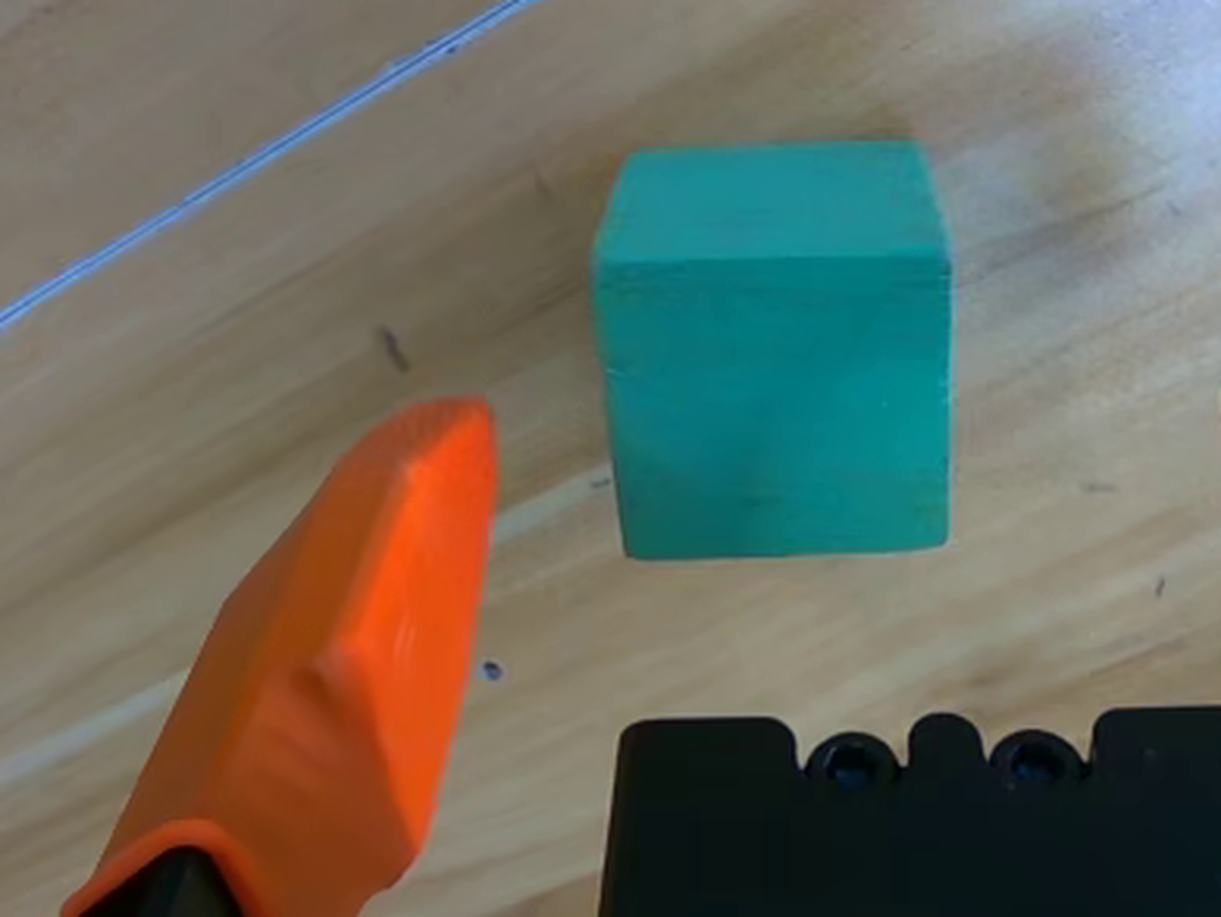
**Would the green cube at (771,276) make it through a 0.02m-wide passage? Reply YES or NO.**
NO

